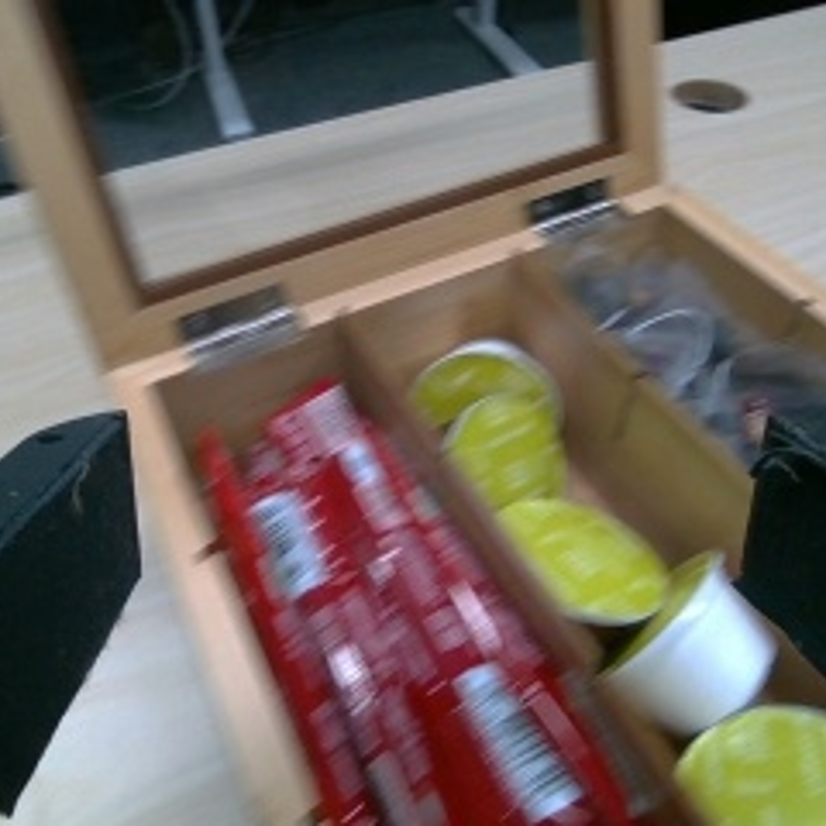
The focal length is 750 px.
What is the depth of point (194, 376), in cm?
24.1
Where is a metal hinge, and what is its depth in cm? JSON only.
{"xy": [246, 325], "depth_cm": 25.2}
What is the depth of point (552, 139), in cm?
47.8
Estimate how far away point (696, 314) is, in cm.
25.8
